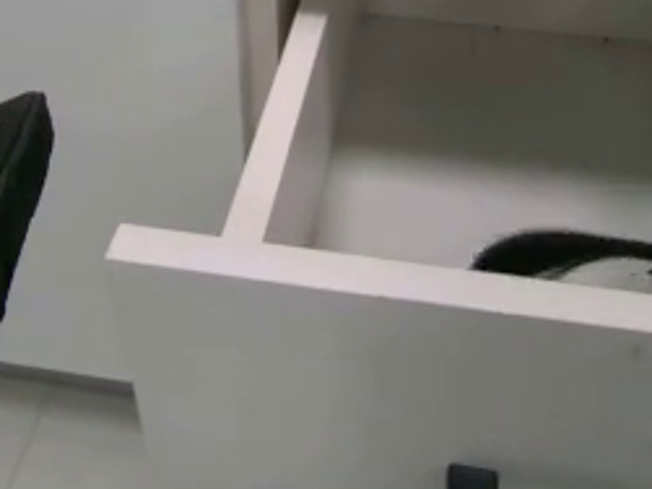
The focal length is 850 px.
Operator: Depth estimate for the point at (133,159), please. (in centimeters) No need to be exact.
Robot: 55 cm
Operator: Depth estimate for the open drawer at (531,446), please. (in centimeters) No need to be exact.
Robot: 34 cm
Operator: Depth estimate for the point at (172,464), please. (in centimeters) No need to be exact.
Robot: 39 cm
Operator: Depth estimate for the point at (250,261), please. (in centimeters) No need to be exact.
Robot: 29 cm
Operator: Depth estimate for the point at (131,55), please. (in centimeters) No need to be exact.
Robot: 50 cm
